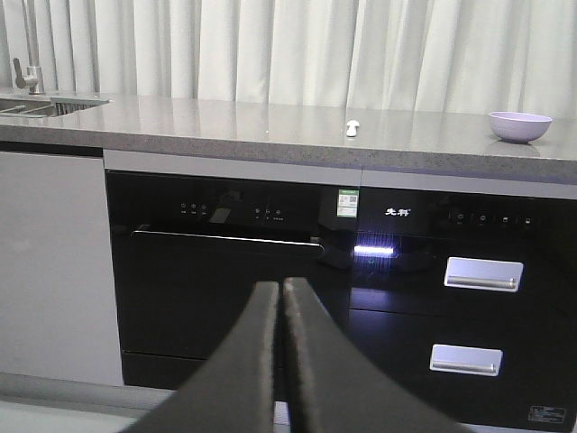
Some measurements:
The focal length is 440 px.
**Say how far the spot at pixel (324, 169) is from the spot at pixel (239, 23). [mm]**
about 767 mm

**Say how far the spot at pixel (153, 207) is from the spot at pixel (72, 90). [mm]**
about 864 mm

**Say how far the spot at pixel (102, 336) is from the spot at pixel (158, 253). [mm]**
about 299 mm

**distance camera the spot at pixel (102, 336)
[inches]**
about 46.7 in

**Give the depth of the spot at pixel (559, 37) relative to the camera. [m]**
about 1.404 m

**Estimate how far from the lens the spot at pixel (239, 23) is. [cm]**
about 150.0 cm

